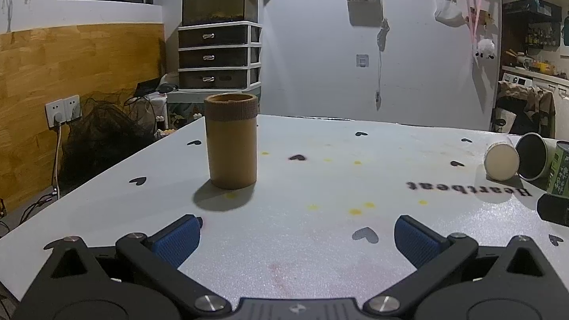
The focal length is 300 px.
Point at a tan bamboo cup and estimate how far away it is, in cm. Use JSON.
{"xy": [230, 114], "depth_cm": 35.6}
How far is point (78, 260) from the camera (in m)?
0.070
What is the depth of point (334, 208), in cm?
34.7
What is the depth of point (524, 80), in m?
2.194
